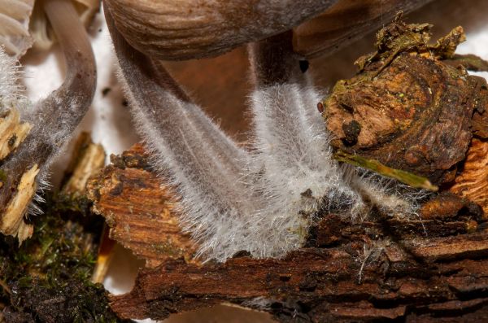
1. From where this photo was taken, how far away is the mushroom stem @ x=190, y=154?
About 0.051 m.
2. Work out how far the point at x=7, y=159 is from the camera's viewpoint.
About 0.050 m.
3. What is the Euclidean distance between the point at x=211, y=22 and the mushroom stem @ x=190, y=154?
About 0.010 m.
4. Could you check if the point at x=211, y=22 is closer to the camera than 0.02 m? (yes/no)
No.
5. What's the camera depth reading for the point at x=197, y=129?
About 0.051 m.
